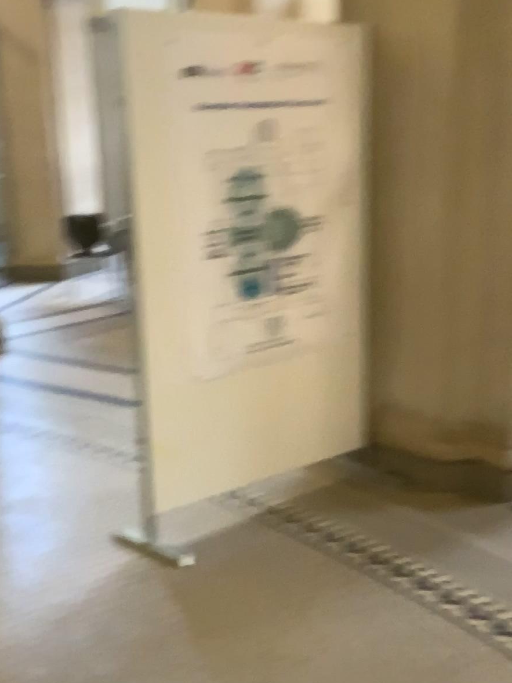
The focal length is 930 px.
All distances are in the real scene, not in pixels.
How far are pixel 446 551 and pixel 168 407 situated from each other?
1179mm

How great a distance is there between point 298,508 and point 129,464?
3.22 ft

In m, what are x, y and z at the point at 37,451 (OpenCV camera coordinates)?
(-1.11, 0.56, 4.70)

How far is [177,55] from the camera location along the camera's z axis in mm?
3329

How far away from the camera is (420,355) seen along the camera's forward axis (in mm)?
4125

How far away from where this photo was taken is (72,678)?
8.71 feet

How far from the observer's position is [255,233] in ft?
12.0

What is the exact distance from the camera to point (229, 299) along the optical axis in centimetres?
362

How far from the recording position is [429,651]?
2778 mm

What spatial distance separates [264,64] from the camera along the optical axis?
3.58 metres

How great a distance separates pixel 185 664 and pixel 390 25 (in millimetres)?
2776

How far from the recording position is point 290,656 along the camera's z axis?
276cm

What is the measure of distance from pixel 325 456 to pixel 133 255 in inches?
51.5

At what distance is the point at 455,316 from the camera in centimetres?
403

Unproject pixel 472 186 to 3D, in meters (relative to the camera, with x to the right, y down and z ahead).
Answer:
(0.89, -0.64, 3.93)

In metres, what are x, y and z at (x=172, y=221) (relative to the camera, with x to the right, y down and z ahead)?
(-0.30, -0.44, 3.42)
